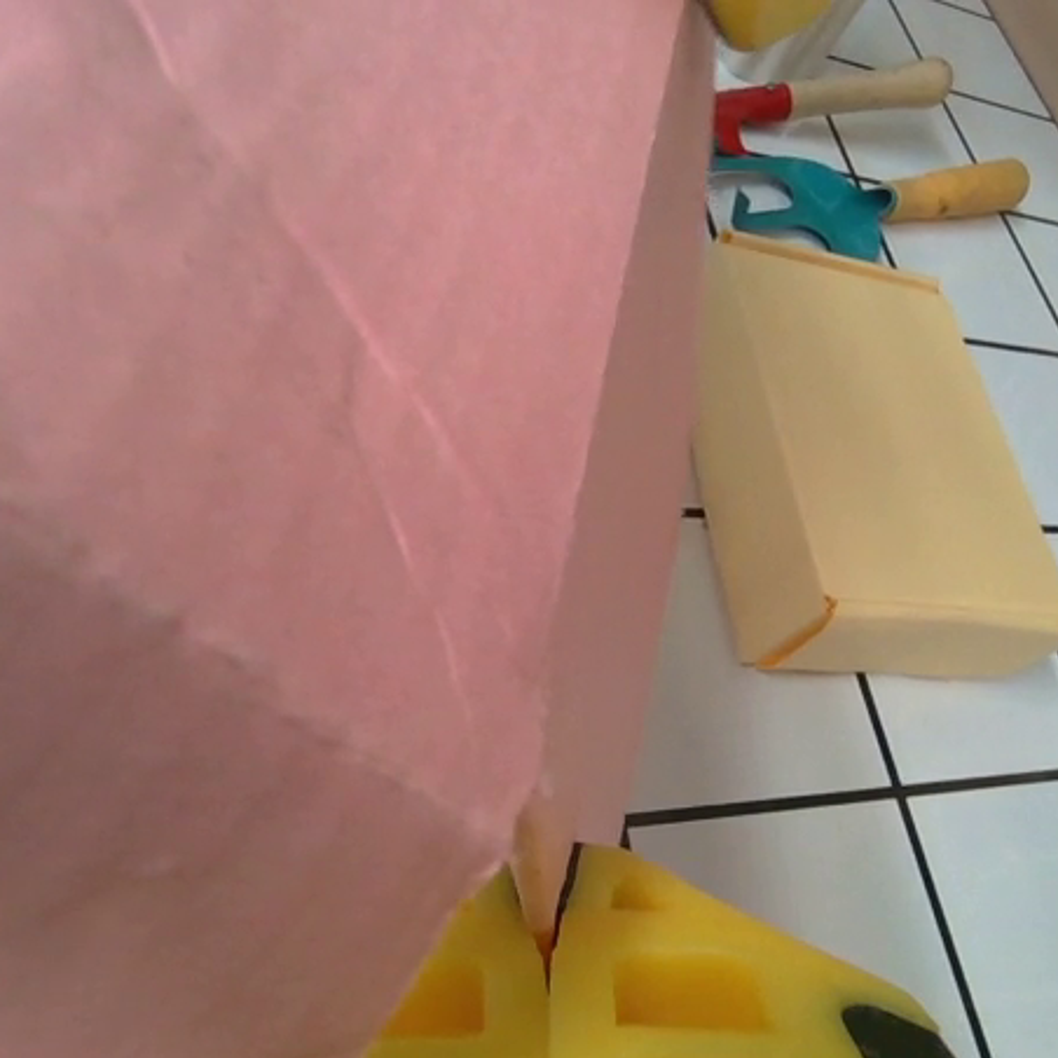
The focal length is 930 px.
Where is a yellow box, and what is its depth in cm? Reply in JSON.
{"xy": [876, 537], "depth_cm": 28.0}
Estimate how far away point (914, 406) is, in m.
0.32
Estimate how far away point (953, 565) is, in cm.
28.6
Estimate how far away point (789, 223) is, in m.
0.41
